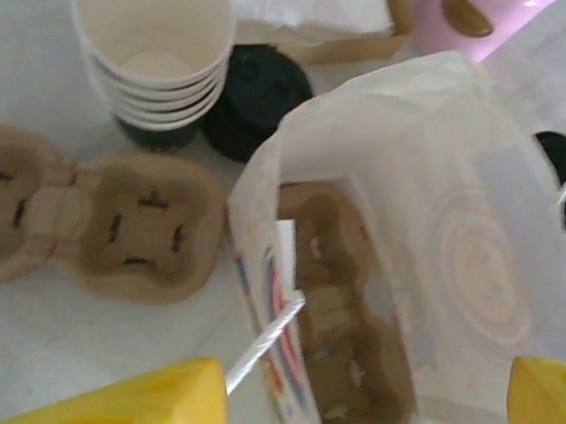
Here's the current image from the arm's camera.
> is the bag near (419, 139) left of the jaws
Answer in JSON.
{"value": false}
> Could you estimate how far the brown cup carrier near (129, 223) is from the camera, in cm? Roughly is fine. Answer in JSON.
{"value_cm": 41}
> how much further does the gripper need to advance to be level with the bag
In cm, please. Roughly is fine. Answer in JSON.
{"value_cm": 25}
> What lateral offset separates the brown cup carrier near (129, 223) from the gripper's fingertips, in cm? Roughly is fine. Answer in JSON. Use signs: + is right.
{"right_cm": -18}
